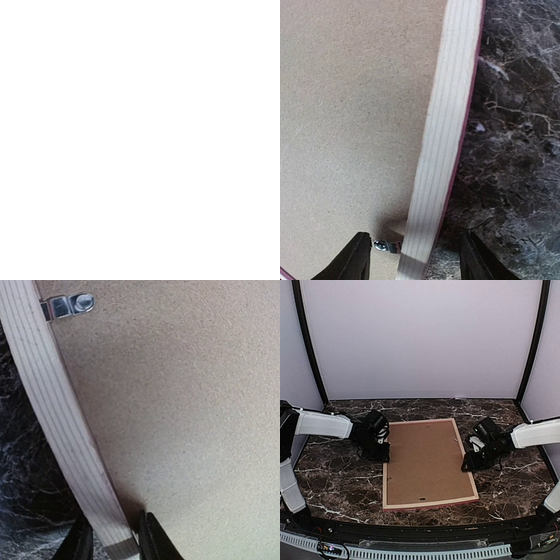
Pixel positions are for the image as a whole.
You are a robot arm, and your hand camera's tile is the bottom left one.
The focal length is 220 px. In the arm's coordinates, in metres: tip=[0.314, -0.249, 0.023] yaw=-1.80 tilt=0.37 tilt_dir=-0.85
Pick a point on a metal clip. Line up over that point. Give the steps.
Metal clip: pixel (67, 305)
Where the gripper would land: (115, 523)
Error right in the image ≈ -0.018 m
Error up in the image ≈ 0.093 m
Image right, in the arm's axes = (cos(yaw), sin(yaw)) = (cos(-1.80), sin(-1.80)) = (-0.227, -0.974)
Image up, in the arm's axes = (-sin(yaw), cos(yaw)) = (0.974, -0.227)
Move = error right × image right + error up × image up = -0.018 × (-0.227, -0.974) + 0.093 × (0.974, -0.227) = (0.095, -0.004) m
Goal = tip + move = (0.314, -0.249) + (0.095, -0.004) = (0.409, -0.253) m
Distance to move = √(0.095² + (-0.004)²) = 0.095 m
Lined up already (within 0.02 m)? 0.095 ≥ 0.02, so no
